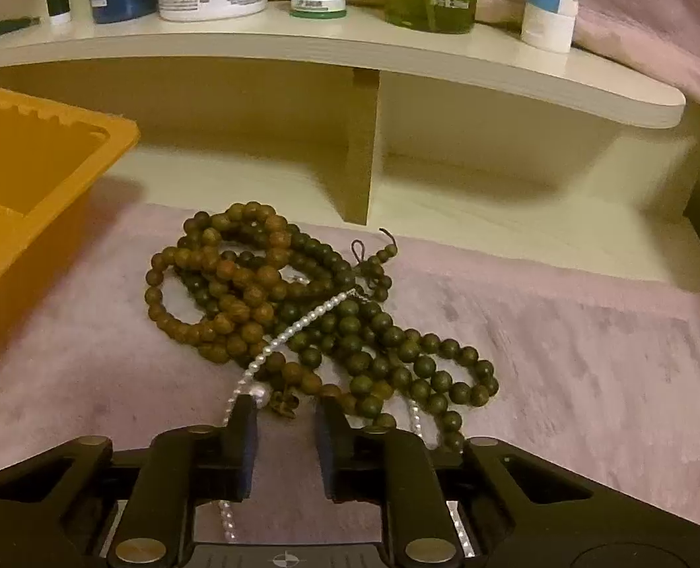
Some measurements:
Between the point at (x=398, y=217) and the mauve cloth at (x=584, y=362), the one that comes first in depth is the mauve cloth at (x=584, y=362).
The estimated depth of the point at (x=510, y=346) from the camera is 20 centimeters.
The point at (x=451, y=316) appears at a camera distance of 21 centimeters.
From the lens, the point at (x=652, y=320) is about 22 centimeters away.
